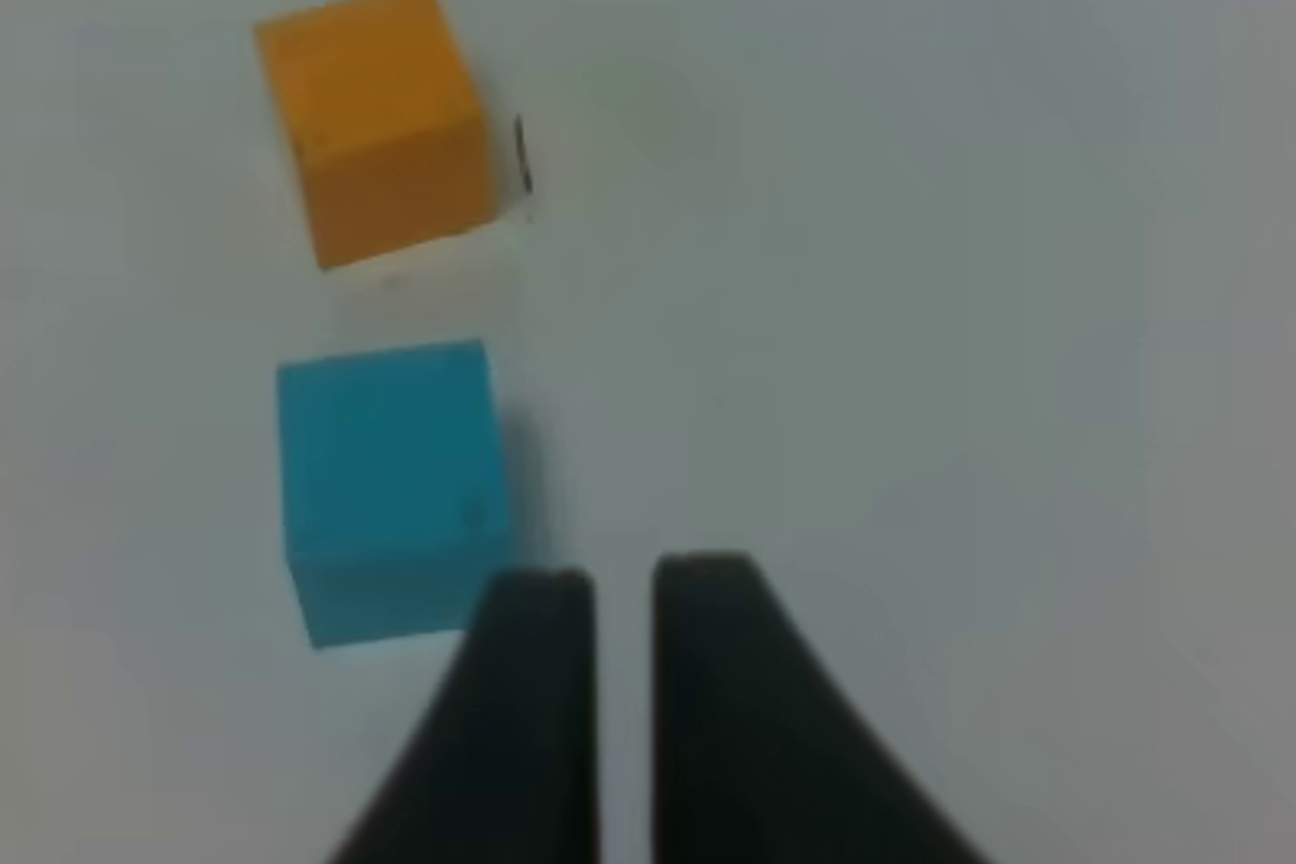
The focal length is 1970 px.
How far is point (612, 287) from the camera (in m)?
0.420
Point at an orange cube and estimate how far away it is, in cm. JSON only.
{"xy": [378, 95], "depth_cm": 40.3}
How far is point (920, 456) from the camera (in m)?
0.394
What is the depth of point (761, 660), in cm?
10.2
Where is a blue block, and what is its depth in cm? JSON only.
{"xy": [391, 440], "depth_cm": 35.7}
